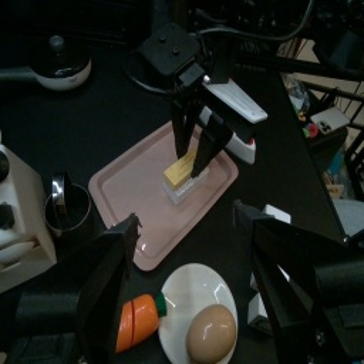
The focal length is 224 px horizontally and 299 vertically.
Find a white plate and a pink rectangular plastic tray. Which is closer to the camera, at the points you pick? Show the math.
White plate: pixel (178, 306), depth ≈ 30.2 cm
Pink rectangular plastic tray: pixel (128, 186), depth ≈ 39.9 cm
Compare the depths: 30.2 < 39.9
Closer: white plate
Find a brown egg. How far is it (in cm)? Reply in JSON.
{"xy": [211, 332], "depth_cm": 24.4}
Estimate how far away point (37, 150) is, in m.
0.421
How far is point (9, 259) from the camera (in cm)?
24.0
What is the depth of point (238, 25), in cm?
20.8
